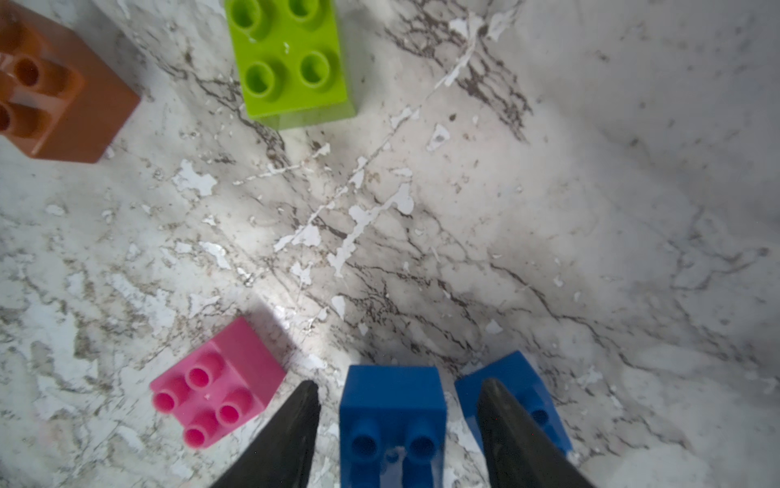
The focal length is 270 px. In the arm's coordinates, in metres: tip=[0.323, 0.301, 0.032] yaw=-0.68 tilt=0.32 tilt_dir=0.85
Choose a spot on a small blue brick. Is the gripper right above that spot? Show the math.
Small blue brick: at (510, 370)
Where the gripper would land: (393, 398)
Offset right in the picture ≈ 0.046 m
Offset up in the picture ≈ 0.001 m
Picture right, in the arm's axes = (cos(yaw), sin(yaw)) = (cos(-0.68), sin(-0.68)) = (0.778, -0.629)
Picture up, in the arm's axes = (-sin(yaw), cos(yaw)) = (0.629, 0.778)
Move = offset right * picture right + offset up * picture up = 0.046 * (0.778, -0.629) + 0.001 * (0.629, 0.778) = (0.036, -0.028) m
Goal = tip + move = (0.323, 0.301) + (0.036, -0.028) = (0.359, 0.273) m
Length of the move = sqrt(0.036^2 + (-0.028)^2) = 0.046 m
Lined up (within 0.02 m)? 0.046 >= 0.02, so no
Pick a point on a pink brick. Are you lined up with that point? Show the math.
Pink brick: at (220, 385)
Where the gripper would land: (393, 398)
Offset right in the picture ≈ -0.065 m
Offset up in the picture ≈ 0.000 m
Picture right, in the arm's axes = (cos(yaw), sin(yaw)) = (cos(-0.68), sin(-0.68)) = (0.778, -0.629)
Picture up, in the arm's axes = (-sin(yaw), cos(yaw)) = (0.629, 0.778)
Move = offset right * picture right + offset up * picture up = -0.065 * (0.778, -0.629) + 0.000 * (0.629, 0.778) = (-0.051, 0.041) m
Goal = tip + move = (0.323, 0.301) + (-0.051, 0.041) = (0.272, 0.342) m
Length of the move = sqrt((-0.051)^2 + 0.041^2) = 0.065 m
Lined up (within 0.02 m)? 0.065 >= 0.02, so no
